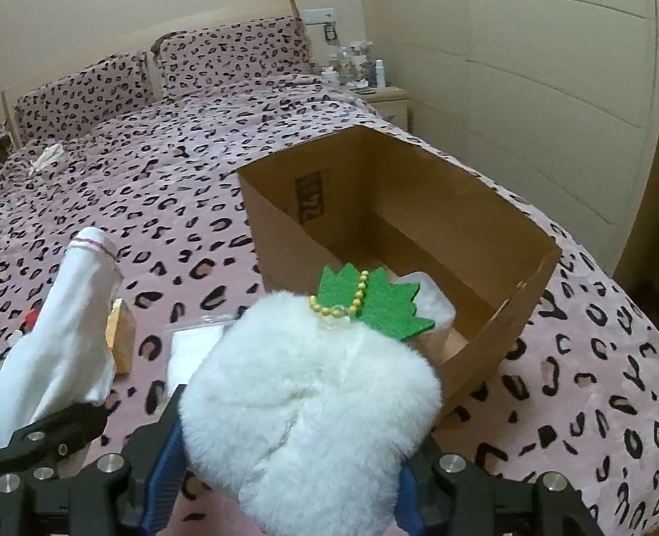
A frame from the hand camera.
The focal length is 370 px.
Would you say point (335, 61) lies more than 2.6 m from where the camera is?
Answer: no
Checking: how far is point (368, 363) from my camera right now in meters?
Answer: 0.08
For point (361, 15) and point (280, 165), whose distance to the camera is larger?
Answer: point (361, 15)
